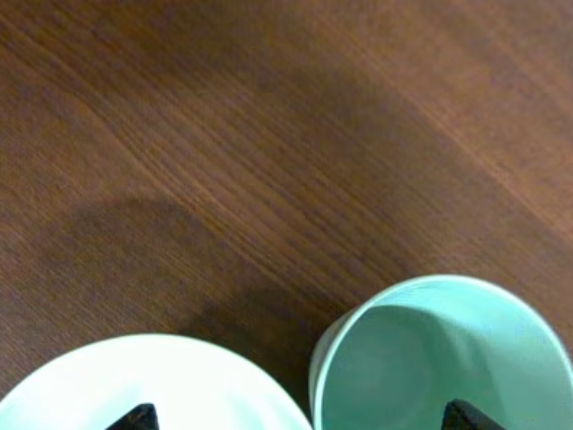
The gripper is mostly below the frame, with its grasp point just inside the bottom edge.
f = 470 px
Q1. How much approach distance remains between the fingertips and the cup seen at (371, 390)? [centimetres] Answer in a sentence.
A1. In the pointing direction, the distance still to close between the jaws and the cup seen at (371, 390) is 9.3 cm.

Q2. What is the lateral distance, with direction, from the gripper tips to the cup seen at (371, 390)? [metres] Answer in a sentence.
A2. The lateral shift required before the jaws line up with the cup seen at (371, 390) is 0.029 m right.

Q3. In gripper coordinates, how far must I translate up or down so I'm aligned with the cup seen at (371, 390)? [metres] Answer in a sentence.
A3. The up/down move of the end effector in its own frame that lines it up with the cup seen at (371, 390) is 0.072 m down.

